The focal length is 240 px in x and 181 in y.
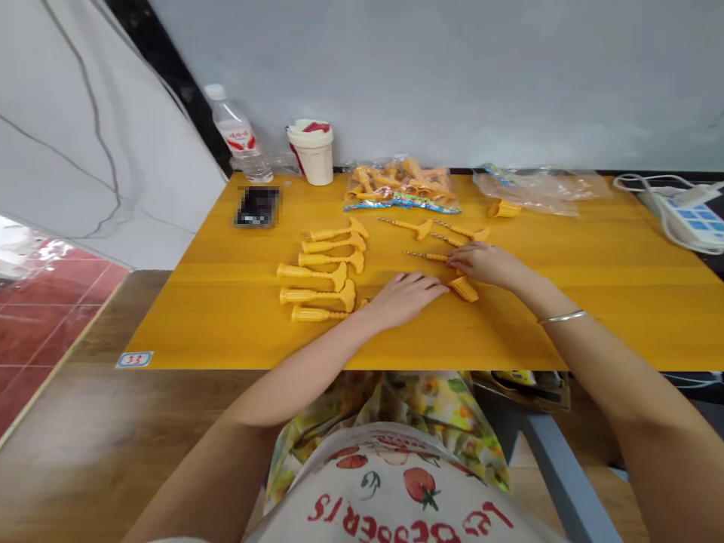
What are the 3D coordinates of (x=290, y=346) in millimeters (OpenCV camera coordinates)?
(-107, 148, 359)

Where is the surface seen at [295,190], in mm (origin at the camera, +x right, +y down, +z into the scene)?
(-160, -260, 579)

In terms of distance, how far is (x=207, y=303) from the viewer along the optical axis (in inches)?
15.60

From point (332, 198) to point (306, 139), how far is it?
15.3 centimetres

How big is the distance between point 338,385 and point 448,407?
0.732 ft

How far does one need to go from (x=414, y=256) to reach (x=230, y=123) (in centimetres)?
47.2

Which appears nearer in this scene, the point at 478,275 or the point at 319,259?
the point at 478,275

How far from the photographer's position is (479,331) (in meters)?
0.382

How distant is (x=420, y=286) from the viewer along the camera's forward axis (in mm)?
342

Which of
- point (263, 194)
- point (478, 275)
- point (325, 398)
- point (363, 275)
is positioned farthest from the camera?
point (263, 194)

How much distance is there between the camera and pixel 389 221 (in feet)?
1.634

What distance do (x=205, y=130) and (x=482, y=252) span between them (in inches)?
25.14

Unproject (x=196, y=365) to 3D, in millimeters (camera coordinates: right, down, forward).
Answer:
(-243, 182, 358)

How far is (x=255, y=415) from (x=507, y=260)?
40.5 centimetres

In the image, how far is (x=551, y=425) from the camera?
401 mm

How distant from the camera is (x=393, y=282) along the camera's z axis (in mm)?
362

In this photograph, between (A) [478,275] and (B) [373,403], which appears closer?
(A) [478,275]

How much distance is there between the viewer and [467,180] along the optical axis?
0.615m

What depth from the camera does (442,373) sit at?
50.4 cm

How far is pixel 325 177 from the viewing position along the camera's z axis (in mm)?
556

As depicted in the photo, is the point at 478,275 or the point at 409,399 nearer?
the point at 478,275

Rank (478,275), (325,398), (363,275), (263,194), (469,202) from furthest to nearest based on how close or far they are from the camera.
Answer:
1. (263,194)
2. (469,202)
3. (325,398)
4. (363,275)
5. (478,275)

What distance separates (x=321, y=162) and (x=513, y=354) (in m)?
0.602
